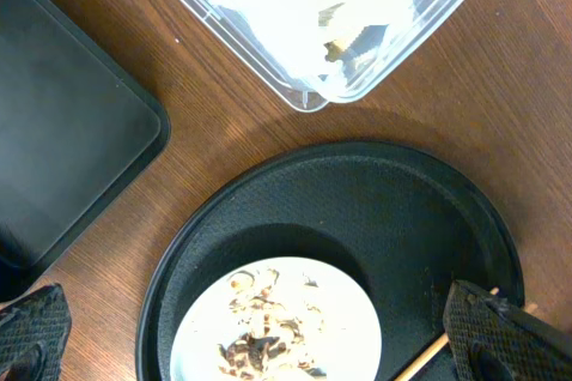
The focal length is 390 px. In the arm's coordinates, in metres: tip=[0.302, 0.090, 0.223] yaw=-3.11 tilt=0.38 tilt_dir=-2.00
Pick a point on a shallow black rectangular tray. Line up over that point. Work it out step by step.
Shallow black rectangular tray: at (24, 129)
Where the gripper would land: (210, 174)
Gap right in the picture ≈ -0.140 m
Gap up in the picture ≈ 0.035 m
Picture right, in the arm's axes = (cos(yaw), sin(yaw)) = (cos(-3.11), sin(-3.11)) = (-1.000, -0.032)
Picture up, in the arm's axes = (-sin(yaw), cos(yaw)) = (0.032, -1.000)
Move = gap right × picture right + gap up × picture up = -0.140 × (-1.000, -0.032) + 0.035 × (0.032, -1.000) = (0.141, -0.031) m
Target = tip + move = (0.302, 0.090) + (0.141, -0.031) = (0.443, 0.059) m
Distance to move = √(0.141² + (-0.031)²) = 0.144 m
Already lined up (within 0.02 m)? 0.144 ≥ 0.02, so no
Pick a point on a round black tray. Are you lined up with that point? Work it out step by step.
Round black tray: at (359, 205)
Where the gripper would land: (210, 174)
Gap right in the picture ≈ 0.132 m
Gap up in the picture ≈ -0.029 m
Picture right, in the arm's axes = (cos(yaw), sin(yaw)) = (cos(-3.11), sin(-3.11)) = (-1.000, -0.032)
Picture up, in the arm's axes = (-sin(yaw), cos(yaw)) = (0.032, -1.000)
Move = gap right × picture right + gap up × picture up = 0.132 × (-1.000, -0.032) + (-0.029) × (0.032, -1.000) = (-0.133, 0.025) m
Target = tip + move = (0.302, 0.090) + (-0.133, 0.025) = (0.169, 0.115) m
Distance to move = √((-0.133)² + 0.025²) = 0.135 m
Lined up (within 0.02 m)? 0.135 ≥ 0.02, so no
